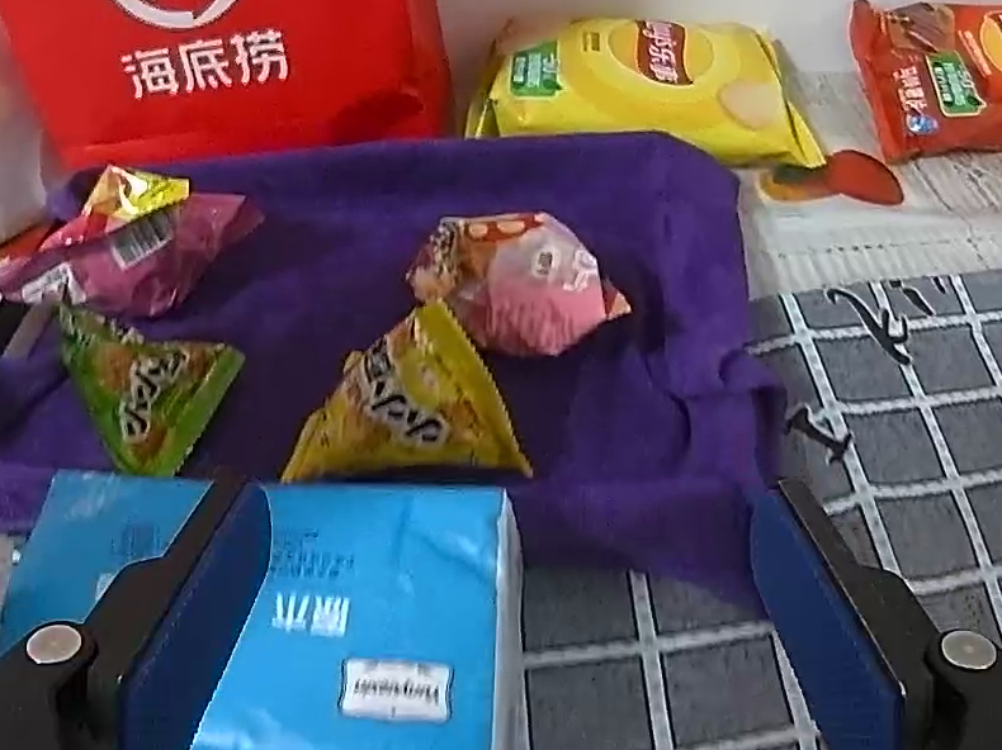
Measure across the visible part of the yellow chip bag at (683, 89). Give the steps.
Actual span ~ 17.5 cm
Endpoints: (488, 66), (799, 103)
Apparent span = sqrt((799 - 488)**2 + (103 - 66)**2) = 313 px
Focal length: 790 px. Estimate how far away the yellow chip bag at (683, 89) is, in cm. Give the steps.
Distance = focal length * actual span / apparent span = 790 * 17.5 / 313 = 44.2 cm
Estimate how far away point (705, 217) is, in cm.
33.7
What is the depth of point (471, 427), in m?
0.26
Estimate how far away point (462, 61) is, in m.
0.49
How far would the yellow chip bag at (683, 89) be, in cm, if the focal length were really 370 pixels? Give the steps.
Distance = focal length * actual span / apparent span = 370 * 17.5 / 313 = 20.7 cm
